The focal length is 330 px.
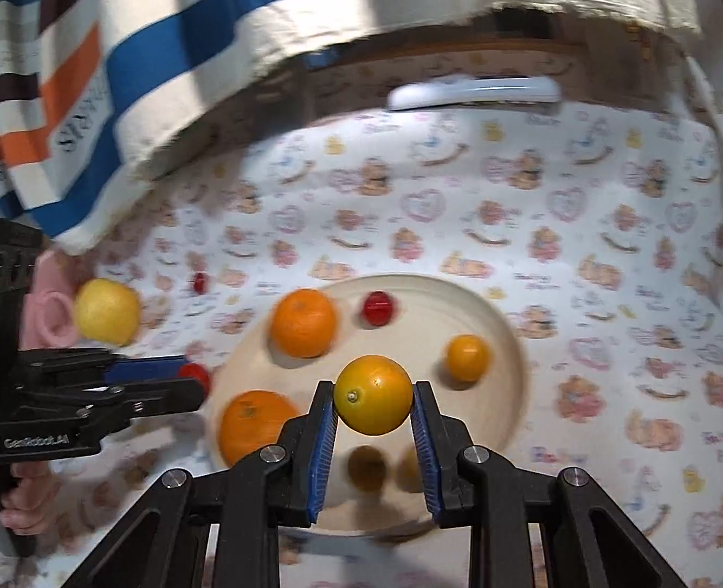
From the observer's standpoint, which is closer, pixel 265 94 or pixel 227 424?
pixel 227 424

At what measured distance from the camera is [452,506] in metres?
0.062

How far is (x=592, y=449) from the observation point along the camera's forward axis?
0.132 metres

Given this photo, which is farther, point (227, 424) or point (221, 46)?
point (221, 46)

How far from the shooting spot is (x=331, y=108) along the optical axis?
341 mm

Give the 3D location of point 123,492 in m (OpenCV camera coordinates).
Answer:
(-0.176, 0.142, 0.163)

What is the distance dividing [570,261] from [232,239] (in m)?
0.349

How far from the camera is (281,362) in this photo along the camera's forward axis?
23.9 centimetres

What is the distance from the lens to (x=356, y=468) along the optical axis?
0.157m

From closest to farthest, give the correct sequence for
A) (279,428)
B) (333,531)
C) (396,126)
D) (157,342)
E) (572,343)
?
(333,531) → (279,428) → (572,343) → (396,126) → (157,342)

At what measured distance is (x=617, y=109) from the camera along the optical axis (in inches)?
7.07

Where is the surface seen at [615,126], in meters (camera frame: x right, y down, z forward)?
(0.205, -0.141, 0.187)

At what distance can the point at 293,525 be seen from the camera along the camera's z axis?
0.209 ft

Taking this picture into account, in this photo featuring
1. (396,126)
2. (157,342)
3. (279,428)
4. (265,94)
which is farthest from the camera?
(157,342)

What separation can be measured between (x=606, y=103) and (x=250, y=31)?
0.921ft

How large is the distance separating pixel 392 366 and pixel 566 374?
13.7cm

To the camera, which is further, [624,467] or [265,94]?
[265,94]

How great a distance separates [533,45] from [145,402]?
0.466m

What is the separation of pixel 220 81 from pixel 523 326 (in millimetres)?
319

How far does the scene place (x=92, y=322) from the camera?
27.2cm

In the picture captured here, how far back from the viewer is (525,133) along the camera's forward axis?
21.7 centimetres

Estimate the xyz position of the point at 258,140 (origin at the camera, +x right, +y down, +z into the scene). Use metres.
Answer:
(-0.105, -0.155, 0.300)

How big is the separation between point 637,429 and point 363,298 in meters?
0.220
